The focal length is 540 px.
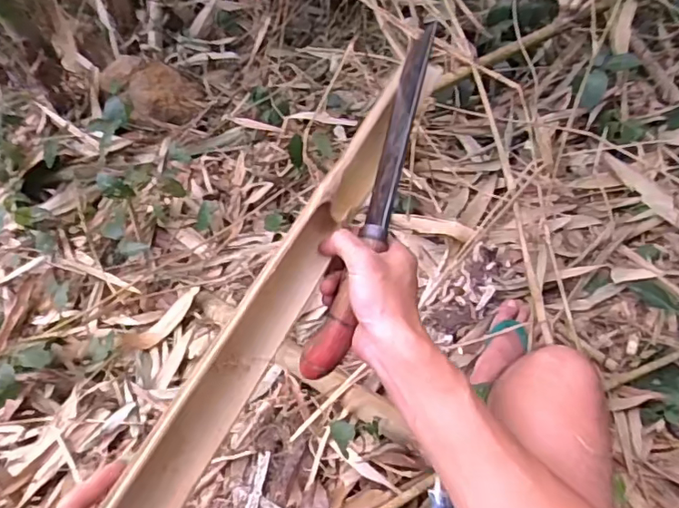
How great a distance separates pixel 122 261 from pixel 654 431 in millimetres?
1097

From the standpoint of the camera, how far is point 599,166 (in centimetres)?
118.9

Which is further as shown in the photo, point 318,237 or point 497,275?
point 497,275

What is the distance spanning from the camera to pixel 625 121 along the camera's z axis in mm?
1238

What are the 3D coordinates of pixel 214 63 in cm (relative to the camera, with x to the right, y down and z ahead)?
(-47.9, -73.0, 207.0)

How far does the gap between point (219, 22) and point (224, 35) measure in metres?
0.056

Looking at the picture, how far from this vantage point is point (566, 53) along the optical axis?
4.684 ft

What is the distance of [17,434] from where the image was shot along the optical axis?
3.451 ft

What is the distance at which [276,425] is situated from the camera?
909mm

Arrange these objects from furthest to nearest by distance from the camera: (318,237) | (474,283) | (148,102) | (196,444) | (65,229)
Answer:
1. (148,102)
2. (65,229)
3. (474,283)
4. (318,237)
5. (196,444)

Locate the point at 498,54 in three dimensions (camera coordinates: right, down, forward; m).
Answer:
(0.364, -0.455, 1.231)

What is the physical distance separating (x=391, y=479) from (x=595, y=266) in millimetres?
549

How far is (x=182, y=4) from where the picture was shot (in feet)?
7.119

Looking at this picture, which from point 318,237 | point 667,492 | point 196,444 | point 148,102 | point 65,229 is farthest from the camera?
point 148,102

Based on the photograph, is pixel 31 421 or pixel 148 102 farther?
pixel 148 102

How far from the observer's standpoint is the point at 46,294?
48.43 inches

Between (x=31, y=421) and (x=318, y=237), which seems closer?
(x=318, y=237)

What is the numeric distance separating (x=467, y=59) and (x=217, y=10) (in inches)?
51.54

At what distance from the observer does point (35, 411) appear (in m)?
1.059

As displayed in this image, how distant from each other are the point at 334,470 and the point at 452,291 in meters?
0.395

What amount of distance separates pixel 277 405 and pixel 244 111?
0.988 metres

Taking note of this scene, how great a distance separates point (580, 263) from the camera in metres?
1.045

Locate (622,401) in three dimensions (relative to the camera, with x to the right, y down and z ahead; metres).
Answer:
(0.463, 0.241, 0.882)
